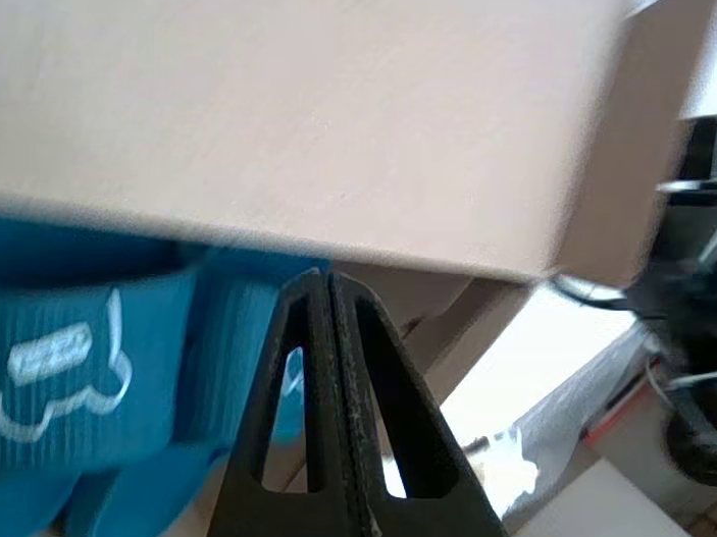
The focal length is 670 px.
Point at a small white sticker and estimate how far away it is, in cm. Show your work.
Pixel: (44, 357)
Opposite edges: (7, 369), (92, 339)
Span in the image = sqrt((92 - 7)^2 + (369 - 339)^2) = 90 px
Real span ≈ 3.1 cm
Depth = focal length * real span / span in the image = 670 * 3.1 / 90 = 23.1 cm
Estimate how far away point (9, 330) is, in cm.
22.6
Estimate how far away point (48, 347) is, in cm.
23.3
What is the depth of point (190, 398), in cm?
29.4
